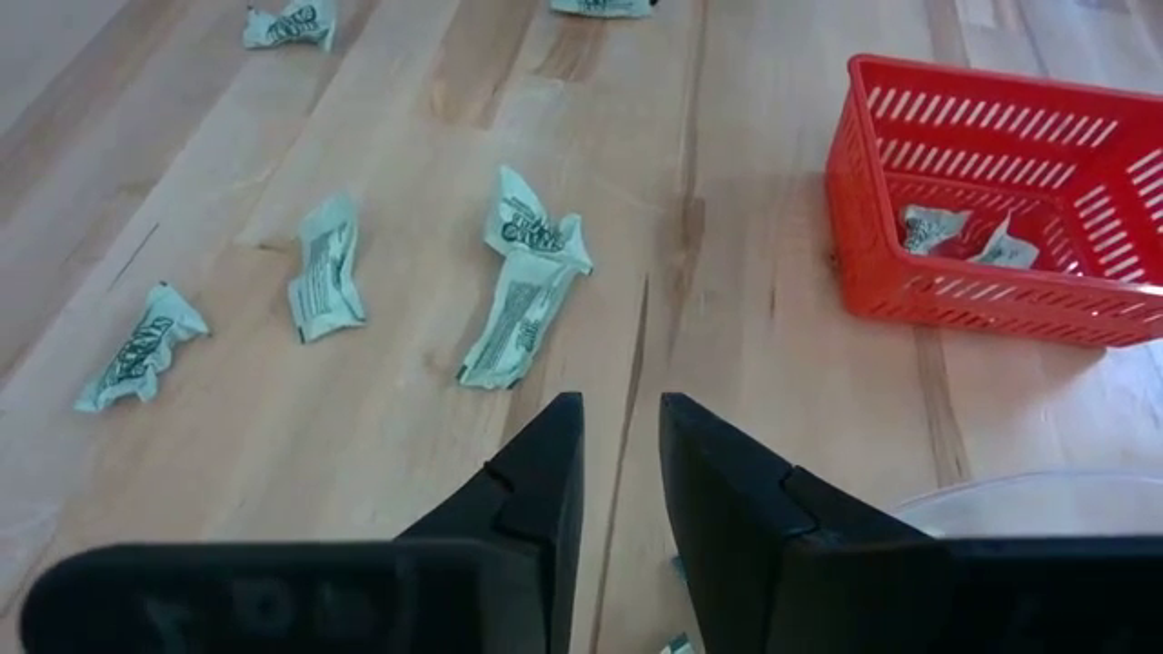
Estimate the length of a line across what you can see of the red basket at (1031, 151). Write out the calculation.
Physical size: about 11.3 cm
Opposite edges: (985, 329), (1016, 77)
Apparent size = sqrt((1016 - 985)^2 + (329 - 77)^2) = 254 px
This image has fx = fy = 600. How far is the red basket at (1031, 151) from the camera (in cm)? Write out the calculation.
Distance = focal length * physical size / apparent size = 600 * 11.3 / 254 = 26.7 cm
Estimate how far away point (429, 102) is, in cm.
29.9
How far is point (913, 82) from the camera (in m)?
0.261
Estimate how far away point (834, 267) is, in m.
0.269
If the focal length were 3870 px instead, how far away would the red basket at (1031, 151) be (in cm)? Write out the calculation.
Distance = focal length * physical size / apparent size = 3870 * 11.3 / 254 = 172.2 cm
